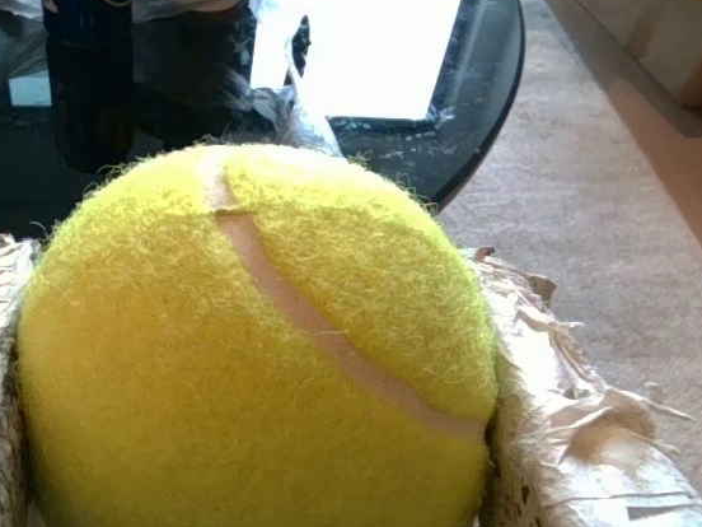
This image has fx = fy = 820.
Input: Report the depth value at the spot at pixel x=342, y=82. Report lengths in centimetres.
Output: 61.2 cm
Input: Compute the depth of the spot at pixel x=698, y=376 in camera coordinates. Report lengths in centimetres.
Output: 107.5 cm
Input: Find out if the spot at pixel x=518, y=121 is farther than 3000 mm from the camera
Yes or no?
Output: no
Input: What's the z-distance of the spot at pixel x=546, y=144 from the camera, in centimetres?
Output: 136.6 cm
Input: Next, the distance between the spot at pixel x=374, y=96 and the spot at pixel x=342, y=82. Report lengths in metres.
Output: 0.027 m
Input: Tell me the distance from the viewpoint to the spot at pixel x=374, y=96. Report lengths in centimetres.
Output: 60.4 cm
